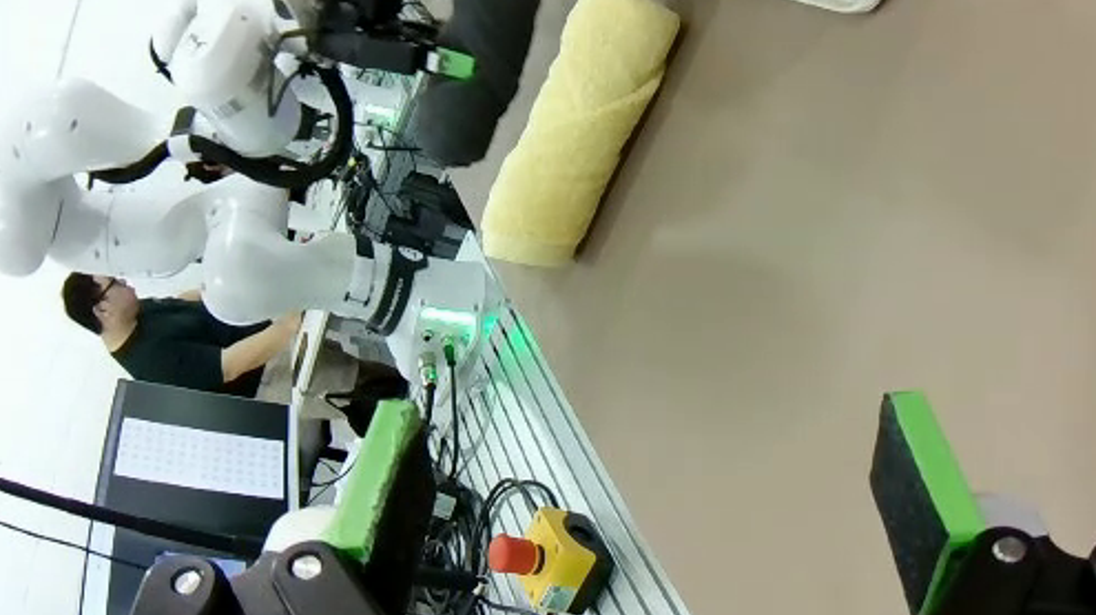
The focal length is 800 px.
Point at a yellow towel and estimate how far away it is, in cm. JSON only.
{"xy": [605, 76], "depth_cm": 55.3}
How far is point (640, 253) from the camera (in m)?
0.539
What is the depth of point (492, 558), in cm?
68.5
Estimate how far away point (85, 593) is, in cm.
85.4
